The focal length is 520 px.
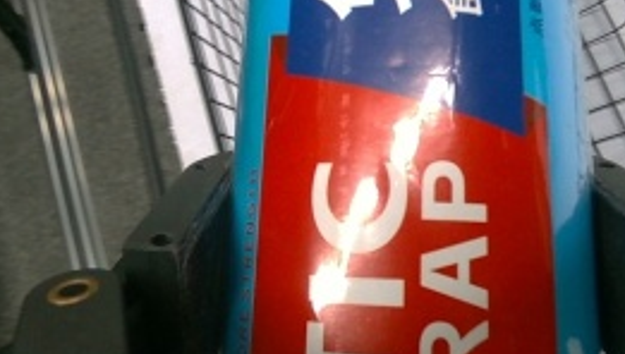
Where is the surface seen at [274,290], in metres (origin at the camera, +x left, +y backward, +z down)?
(0.005, -0.071, 0.015)

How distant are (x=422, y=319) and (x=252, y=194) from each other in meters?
0.03

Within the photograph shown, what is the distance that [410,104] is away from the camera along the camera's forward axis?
6.8 centimetres

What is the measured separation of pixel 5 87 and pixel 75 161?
285 mm

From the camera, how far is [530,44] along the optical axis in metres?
0.07

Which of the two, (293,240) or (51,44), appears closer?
(293,240)

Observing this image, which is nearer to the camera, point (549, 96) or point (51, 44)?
point (549, 96)

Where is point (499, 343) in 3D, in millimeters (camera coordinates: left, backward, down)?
(-24, -65, 21)

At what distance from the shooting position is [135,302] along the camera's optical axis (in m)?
0.07

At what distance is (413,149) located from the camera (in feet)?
0.22

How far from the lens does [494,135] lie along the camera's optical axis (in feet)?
0.22

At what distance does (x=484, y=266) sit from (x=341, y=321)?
0.02 m

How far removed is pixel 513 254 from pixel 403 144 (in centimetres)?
2.0

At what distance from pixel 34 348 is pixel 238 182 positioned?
33 mm

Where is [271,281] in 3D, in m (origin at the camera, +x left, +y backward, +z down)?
(0.005, -0.072, 0.014)

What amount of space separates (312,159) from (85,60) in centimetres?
120.8

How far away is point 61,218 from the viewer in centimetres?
113.4

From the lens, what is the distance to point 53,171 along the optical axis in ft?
3.78

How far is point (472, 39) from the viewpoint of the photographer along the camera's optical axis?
69mm

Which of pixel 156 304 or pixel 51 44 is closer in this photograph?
pixel 156 304

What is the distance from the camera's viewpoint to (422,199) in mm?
66
